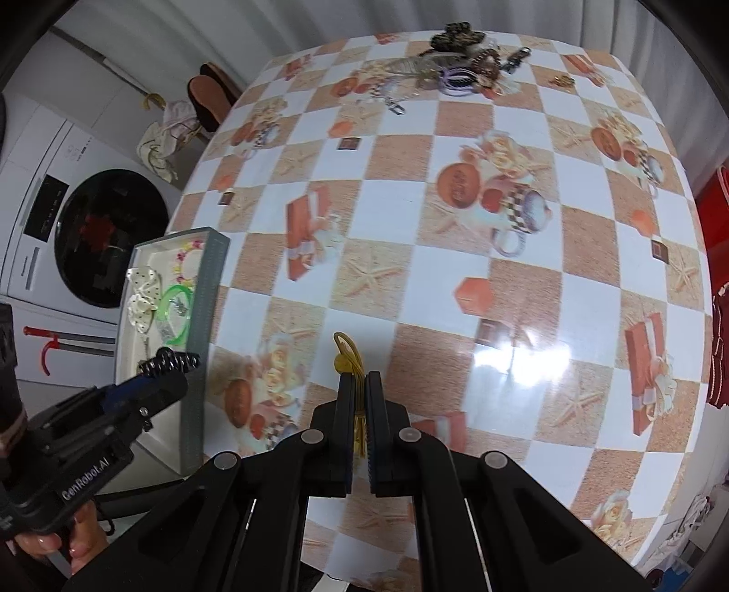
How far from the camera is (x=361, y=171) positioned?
0.865 ft

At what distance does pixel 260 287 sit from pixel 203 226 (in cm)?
15.7

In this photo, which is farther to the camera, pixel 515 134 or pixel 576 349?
pixel 515 134

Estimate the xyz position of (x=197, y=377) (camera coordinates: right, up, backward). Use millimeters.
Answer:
(-178, -74, -269)

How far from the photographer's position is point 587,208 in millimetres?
178

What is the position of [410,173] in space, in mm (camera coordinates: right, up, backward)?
(51, 132, -244)

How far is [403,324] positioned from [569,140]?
0.272 metres

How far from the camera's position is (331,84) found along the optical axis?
321 mm

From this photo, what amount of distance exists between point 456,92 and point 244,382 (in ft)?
1.348

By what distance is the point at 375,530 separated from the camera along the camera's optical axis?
18.9 cm

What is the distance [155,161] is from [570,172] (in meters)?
1.117

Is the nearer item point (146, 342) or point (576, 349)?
point (576, 349)

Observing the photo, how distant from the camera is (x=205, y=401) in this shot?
0.277 metres

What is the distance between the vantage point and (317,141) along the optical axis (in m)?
0.296

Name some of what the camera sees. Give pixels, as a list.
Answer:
- yellow cord bracelet (349,360)

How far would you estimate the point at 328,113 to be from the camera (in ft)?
0.997

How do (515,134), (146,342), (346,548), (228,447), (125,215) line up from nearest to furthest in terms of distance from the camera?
1. (346,548)
2. (515,134)
3. (228,447)
4. (146,342)
5. (125,215)

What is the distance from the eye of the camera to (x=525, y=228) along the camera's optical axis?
198 mm
